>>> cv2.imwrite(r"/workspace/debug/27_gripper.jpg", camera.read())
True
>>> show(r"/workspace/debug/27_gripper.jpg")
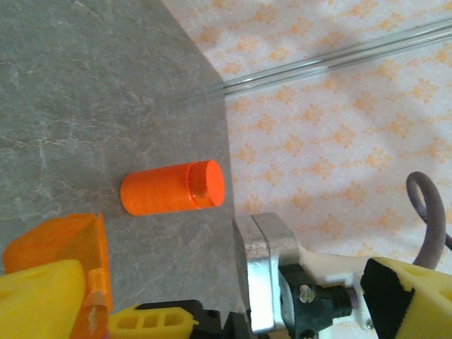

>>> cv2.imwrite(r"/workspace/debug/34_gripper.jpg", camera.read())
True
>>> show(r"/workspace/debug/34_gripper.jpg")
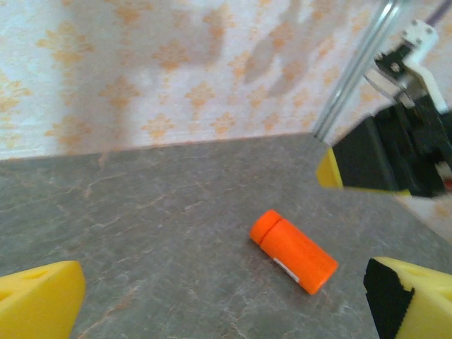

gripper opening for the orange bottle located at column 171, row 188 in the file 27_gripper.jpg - 4.9 centimeters.
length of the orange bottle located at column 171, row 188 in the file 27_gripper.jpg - 11.9 centimeters.
